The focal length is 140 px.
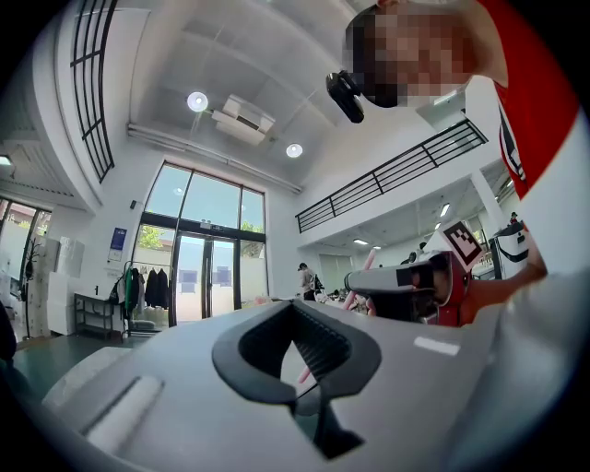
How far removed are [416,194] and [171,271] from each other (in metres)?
5.763

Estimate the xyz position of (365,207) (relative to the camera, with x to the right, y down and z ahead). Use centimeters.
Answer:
(192.8, -70.6, 344.9)

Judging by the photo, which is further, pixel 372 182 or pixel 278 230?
pixel 278 230

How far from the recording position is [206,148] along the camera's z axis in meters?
3.143

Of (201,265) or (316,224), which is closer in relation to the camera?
(201,265)

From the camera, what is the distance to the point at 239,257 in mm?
3707

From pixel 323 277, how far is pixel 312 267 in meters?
0.822

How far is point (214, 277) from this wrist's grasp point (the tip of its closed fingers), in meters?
3.742

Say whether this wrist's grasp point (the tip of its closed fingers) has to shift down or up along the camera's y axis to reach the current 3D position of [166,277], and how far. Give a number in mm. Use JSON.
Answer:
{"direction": "down", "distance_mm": 780}

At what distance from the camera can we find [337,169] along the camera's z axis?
169.42 inches

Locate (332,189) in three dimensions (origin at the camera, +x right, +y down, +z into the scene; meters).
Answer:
(1.284, -1.483, 4.389)

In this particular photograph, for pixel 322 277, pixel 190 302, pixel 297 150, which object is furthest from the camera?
pixel 322 277

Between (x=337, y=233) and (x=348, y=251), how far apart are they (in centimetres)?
377.9

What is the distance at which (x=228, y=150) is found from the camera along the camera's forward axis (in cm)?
395.0

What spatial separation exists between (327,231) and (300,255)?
1.382 m

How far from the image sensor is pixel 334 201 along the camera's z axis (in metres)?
4.301

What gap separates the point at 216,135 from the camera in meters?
3.665

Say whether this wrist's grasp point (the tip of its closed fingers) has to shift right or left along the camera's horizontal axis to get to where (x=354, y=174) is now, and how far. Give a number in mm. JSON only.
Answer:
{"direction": "right", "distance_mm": 1841}

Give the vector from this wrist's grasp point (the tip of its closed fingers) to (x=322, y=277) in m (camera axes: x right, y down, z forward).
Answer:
(1.193, 1.742, 5.501)

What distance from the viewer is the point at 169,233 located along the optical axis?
103.26 inches

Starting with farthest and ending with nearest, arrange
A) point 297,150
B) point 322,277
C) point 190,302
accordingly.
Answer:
point 322,277 → point 297,150 → point 190,302

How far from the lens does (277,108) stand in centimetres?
340.6

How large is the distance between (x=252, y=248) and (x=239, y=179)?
2.308 meters

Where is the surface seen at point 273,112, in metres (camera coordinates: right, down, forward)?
(-0.628, -3.799, 3.515)

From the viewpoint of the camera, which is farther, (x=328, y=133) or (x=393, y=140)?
(x=328, y=133)

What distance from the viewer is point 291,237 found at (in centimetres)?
498.9

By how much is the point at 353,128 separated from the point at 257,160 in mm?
3619
